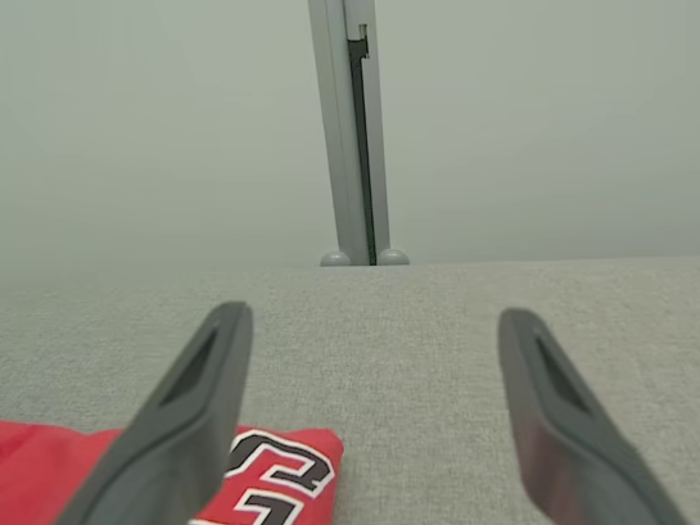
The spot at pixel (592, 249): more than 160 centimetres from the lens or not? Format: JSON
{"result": false}
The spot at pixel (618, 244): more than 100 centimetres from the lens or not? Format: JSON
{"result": false}
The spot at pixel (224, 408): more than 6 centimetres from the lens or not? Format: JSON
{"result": true}
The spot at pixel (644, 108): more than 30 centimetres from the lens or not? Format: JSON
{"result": true}
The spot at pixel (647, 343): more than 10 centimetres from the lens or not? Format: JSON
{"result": true}
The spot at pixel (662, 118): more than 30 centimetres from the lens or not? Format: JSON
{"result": true}
